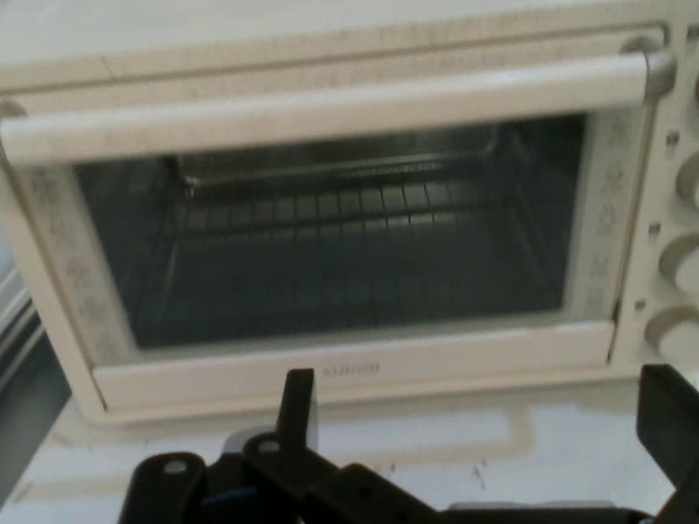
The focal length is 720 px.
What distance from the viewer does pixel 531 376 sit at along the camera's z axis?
20.72 inches

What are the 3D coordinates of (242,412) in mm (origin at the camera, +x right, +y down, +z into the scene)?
(-83, 117, 562)

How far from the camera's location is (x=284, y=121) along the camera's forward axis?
15.53 inches

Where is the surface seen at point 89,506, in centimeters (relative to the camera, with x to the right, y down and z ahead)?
(-18.0, 17.0, 50.7)

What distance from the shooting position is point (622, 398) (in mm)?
539

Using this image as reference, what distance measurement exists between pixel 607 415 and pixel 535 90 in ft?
0.86

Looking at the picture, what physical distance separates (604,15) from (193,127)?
227 millimetres

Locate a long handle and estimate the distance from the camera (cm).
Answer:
[318,100], 39.2 cm

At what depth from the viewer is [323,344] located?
512 mm

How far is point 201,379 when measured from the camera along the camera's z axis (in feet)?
1.69

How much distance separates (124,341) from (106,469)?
0.11 meters

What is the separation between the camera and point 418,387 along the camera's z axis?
0.53 meters

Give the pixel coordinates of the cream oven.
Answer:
[341, 203]

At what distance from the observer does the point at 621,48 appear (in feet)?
1.30

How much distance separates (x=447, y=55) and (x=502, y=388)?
26.9cm

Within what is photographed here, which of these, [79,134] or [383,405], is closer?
[79,134]

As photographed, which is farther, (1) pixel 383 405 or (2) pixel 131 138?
(1) pixel 383 405

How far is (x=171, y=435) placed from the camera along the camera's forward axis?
0.55 meters
